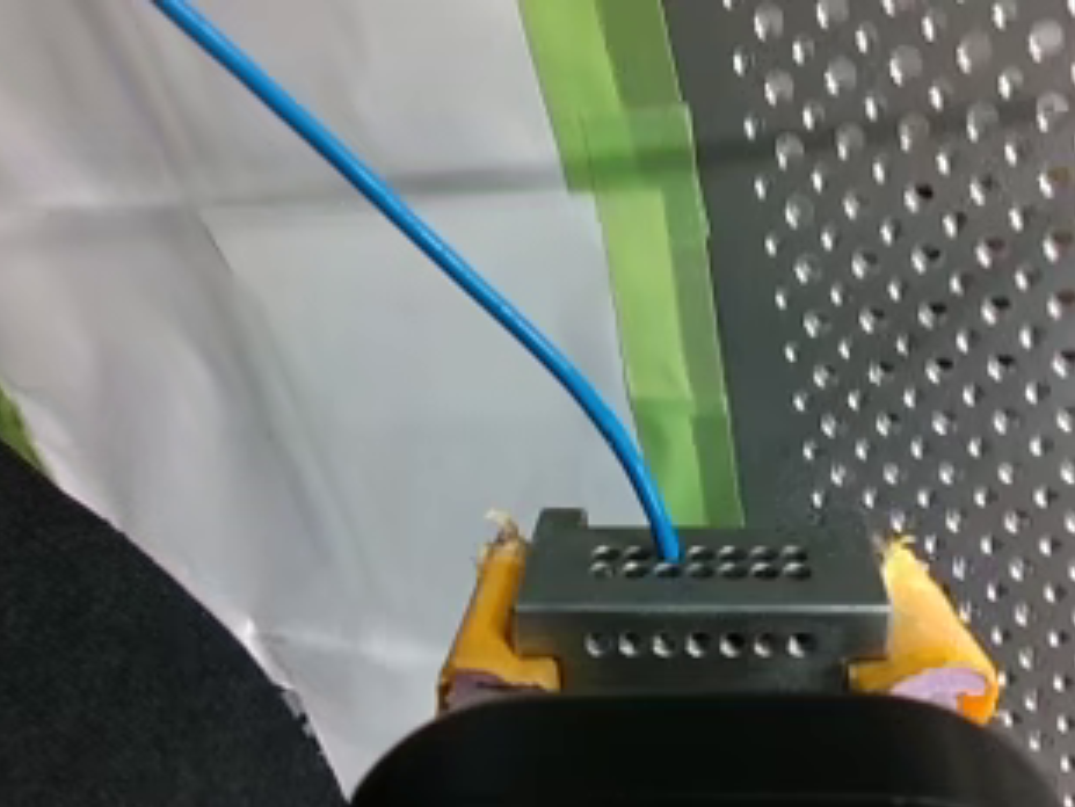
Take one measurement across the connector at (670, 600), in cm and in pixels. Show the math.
Physical size ≈ 3.9 cm
Endpoints: (516, 600), (885, 600)
Size in the image = 885 - 516 = 369 px
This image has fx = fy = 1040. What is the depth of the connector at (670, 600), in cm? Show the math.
Distance = focal length * physical size / size in the image = 1040 * 3.9 / 369 = 11.0 cm
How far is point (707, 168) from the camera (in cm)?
35.3
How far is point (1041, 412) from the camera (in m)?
0.35
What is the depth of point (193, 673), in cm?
59.7
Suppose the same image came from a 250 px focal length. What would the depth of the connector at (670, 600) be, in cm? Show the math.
Distance = focal length * physical size / size in the image = 250 * 3.9 / 369 = 2.6 cm
